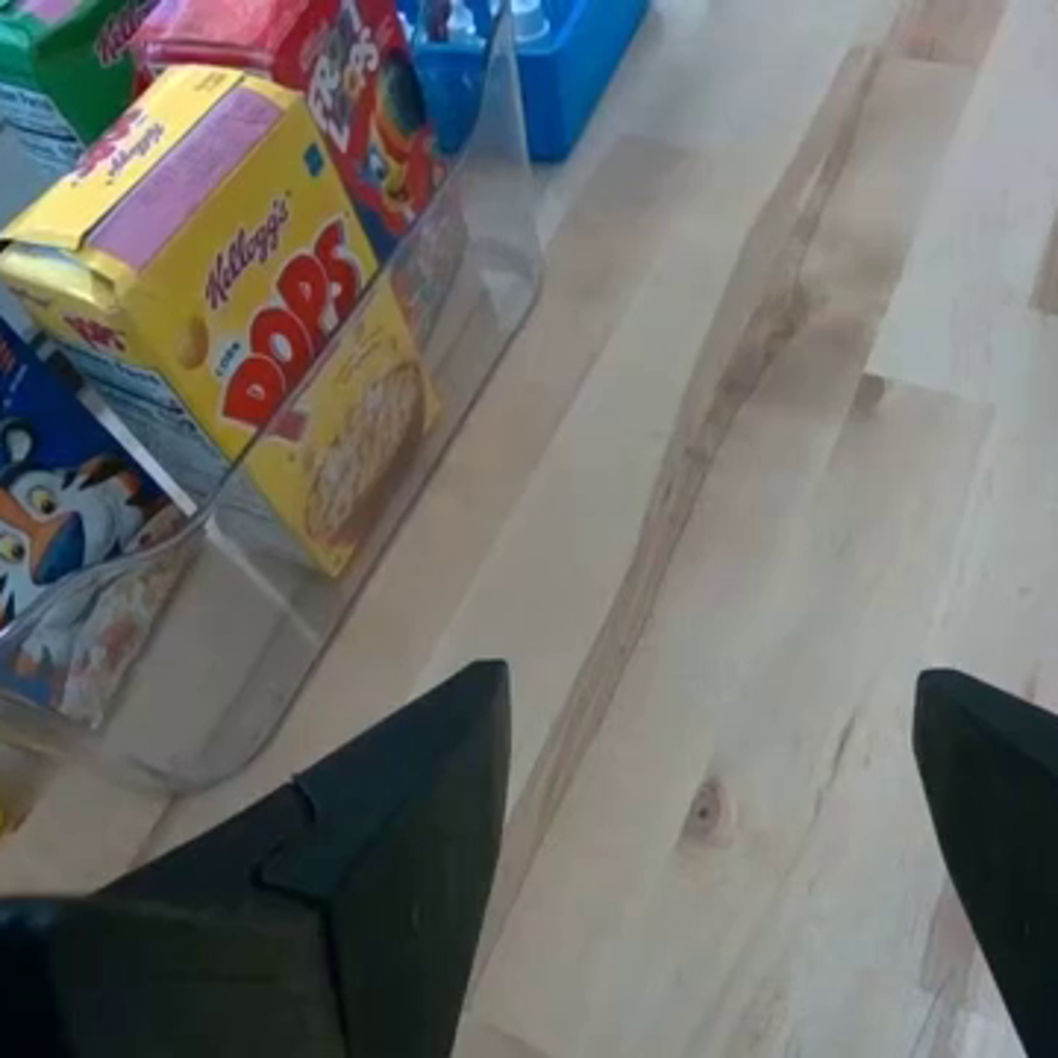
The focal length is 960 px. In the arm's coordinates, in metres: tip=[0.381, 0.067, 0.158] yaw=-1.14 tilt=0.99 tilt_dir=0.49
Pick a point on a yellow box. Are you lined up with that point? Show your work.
Yellow box: at (186, 263)
Spot straight below the gripper: (729, 982)
Offset right in the picture ≈ -0.110 m
Offset up in the picture ≈ 0.121 m
Picture right, in the arm's axes = (cos(yaw), sin(yaw)) = (cos(-1.14), sin(-1.14)) = (0.418, -0.909)
Picture up, in the arm's axes = (-sin(yaw), cos(yaw)) = (0.909, 0.418)
Move = offset right × picture right + offset up × picture up = -0.110 × (0.418, -0.909) + 0.121 × (0.909, 0.418) = (0.064, 0.151) m
Goal = tip + move = (0.381, 0.067) + (0.064, 0.151) = (0.445, 0.218) m
Length of the move = √(0.064² + 0.151²) = 0.164 m
Lined up (within 0.02 m)? 0.164 ≥ 0.02, so no
